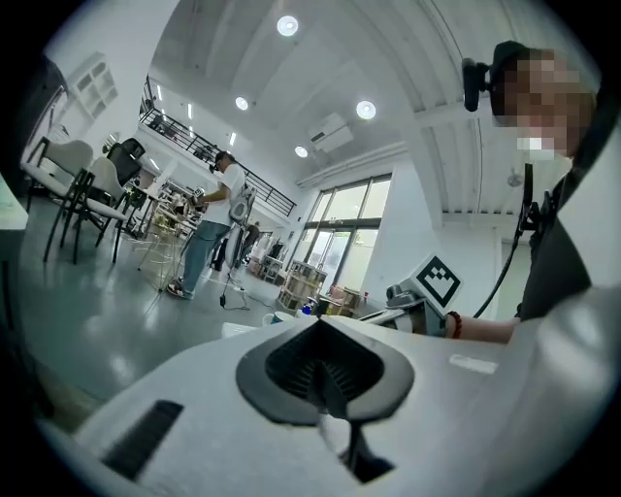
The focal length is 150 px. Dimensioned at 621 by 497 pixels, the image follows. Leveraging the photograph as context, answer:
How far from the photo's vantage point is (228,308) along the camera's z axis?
1456mm

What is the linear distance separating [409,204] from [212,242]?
3.605 m

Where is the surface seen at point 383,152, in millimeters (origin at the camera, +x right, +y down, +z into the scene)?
(2007, -2733, 3715)

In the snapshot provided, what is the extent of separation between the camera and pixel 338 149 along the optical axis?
16.397 ft

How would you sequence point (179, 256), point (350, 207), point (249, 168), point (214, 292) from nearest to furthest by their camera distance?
1. point (214, 292)
2. point (179, 256)
3. point (350, 207)
4. point (249, 168)

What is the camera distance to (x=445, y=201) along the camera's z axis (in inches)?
77.44

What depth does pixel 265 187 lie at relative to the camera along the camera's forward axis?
6126mm

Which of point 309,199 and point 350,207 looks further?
point 309,199

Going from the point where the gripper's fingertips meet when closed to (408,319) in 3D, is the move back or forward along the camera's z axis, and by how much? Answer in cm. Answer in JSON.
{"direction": "forward", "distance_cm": 4.2}

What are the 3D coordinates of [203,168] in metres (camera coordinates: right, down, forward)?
(-4.147, -2.815, 4.252)

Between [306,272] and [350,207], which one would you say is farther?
[350,207]

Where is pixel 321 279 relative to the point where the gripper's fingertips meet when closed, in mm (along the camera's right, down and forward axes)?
(101, 614, 2694)

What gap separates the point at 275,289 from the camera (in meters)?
3.698

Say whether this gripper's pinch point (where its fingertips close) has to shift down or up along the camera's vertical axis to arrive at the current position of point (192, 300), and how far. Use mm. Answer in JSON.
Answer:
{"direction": "down", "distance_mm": 509}

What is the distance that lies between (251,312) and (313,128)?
549.4 centimetres

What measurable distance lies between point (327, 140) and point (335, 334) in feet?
18.739

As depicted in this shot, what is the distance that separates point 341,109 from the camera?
11.439 feet

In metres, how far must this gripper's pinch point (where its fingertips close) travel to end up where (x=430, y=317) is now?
0.130

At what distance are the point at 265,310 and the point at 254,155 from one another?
21.329 feet

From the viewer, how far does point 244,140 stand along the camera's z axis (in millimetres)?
5261

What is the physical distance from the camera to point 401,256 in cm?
260.9

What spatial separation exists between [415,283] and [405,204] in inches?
139.96

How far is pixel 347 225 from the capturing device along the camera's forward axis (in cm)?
433.5

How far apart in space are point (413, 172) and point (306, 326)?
437.0 centimetres

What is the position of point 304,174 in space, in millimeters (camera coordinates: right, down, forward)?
(-585, -3488, 6818)

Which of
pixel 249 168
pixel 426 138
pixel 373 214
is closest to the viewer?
pixel 426 138

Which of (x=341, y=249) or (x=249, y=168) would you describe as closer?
(x=341, y=249)
